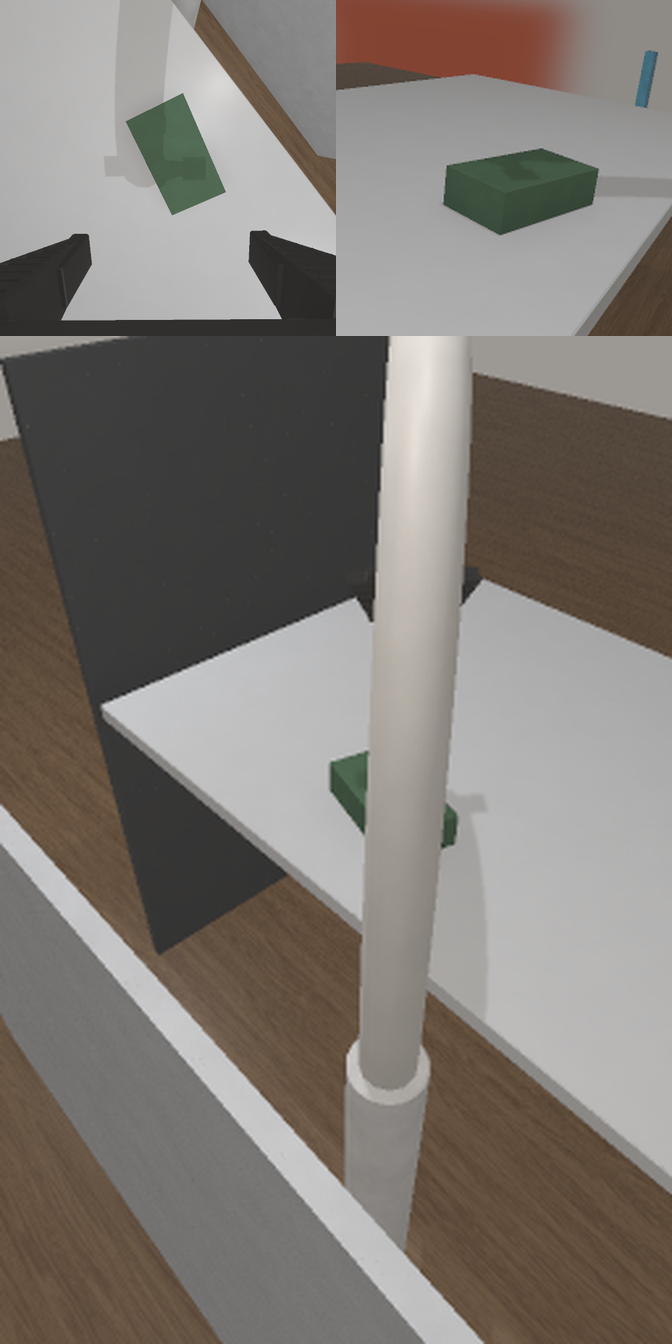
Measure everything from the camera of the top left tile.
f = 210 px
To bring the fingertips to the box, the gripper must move 0.013 metres to the right, 0.018 metres up and 0.257 metres forward.
